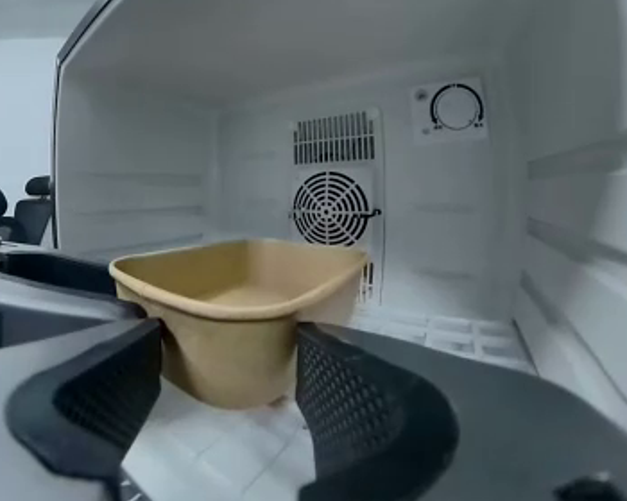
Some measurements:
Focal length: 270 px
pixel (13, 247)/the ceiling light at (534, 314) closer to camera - Not in this picture
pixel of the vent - (334, 208)
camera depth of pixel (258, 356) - 98 mm
